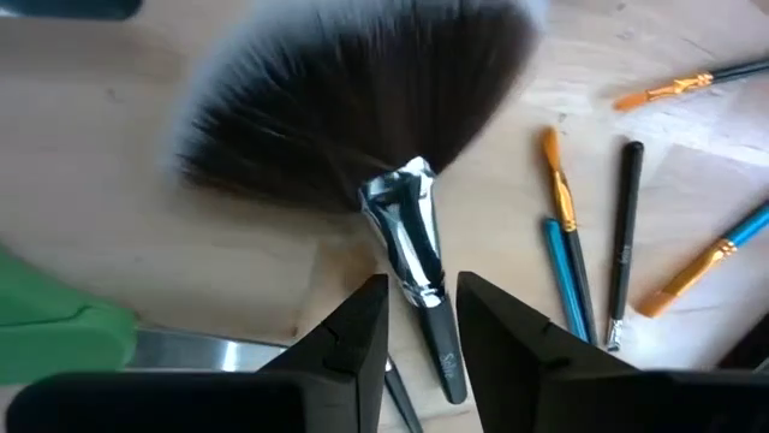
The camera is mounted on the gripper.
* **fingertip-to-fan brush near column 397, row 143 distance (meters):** 0.043
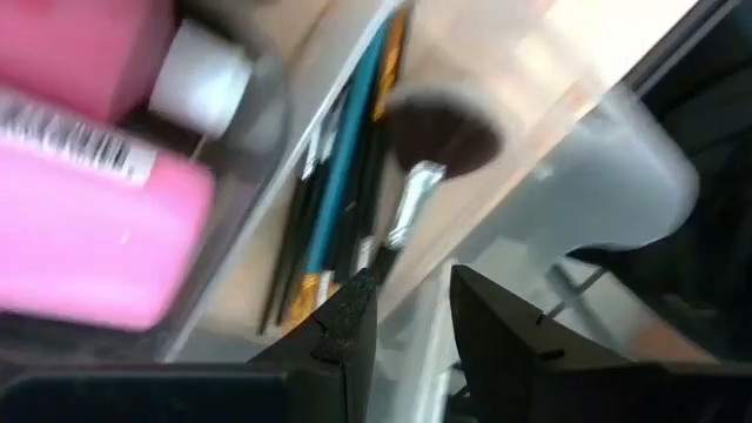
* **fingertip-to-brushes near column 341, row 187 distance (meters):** 0.076
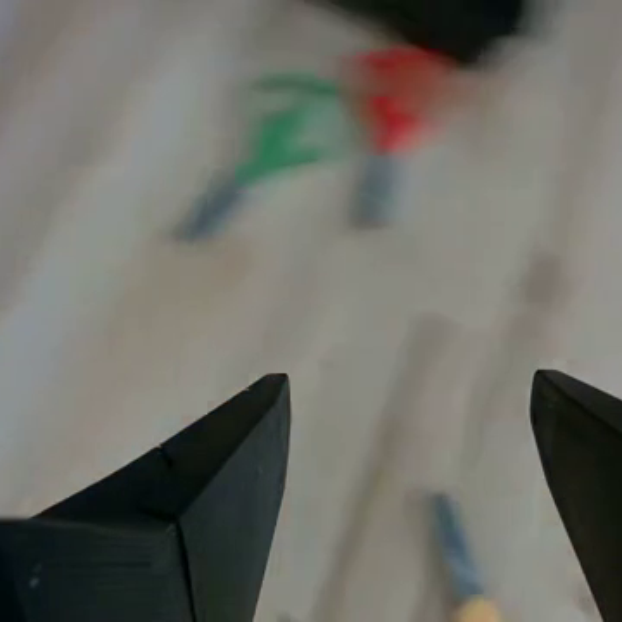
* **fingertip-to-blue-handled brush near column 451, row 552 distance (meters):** 0.182
